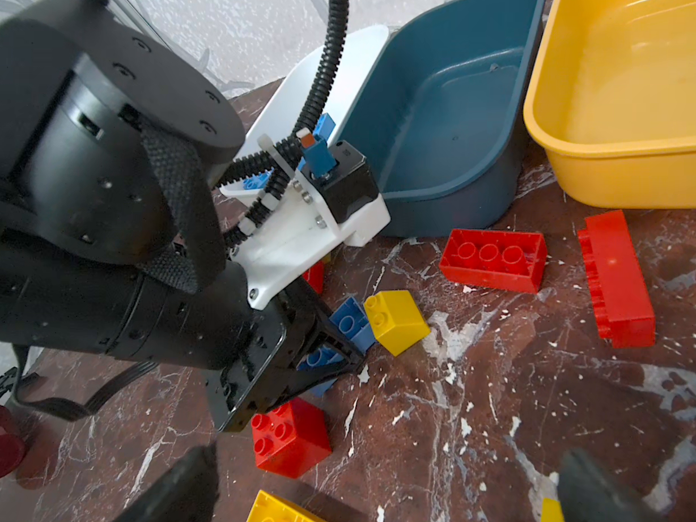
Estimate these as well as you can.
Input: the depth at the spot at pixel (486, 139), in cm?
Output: Around 33.1 centimetres.
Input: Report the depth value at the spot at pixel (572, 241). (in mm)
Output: Around 242 millimetres.
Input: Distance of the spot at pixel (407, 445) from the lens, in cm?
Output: Around 23.7 centimetres.
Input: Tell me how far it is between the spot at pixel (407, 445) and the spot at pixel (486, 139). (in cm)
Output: Around 24.4 centimetres.
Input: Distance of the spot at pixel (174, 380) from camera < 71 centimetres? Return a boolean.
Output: True
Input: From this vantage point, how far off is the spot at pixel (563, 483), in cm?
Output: Around 9.1 centimetres.
